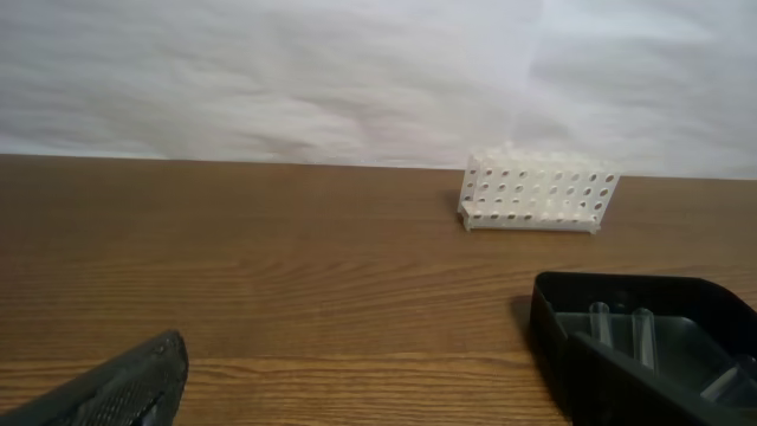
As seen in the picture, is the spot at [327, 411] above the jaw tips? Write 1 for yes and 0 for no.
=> 0
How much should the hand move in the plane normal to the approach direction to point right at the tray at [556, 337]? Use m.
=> Right: 0.135 m, down: 0.144 m
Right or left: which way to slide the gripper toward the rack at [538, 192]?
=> Right
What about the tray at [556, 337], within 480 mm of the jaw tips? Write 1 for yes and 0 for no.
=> 1
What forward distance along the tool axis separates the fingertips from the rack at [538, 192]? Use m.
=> Approx. 0.380 m
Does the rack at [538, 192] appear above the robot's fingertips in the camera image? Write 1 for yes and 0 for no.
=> 1
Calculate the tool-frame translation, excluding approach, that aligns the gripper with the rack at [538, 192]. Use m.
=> Right: 0.185 m, down: 0.115 m
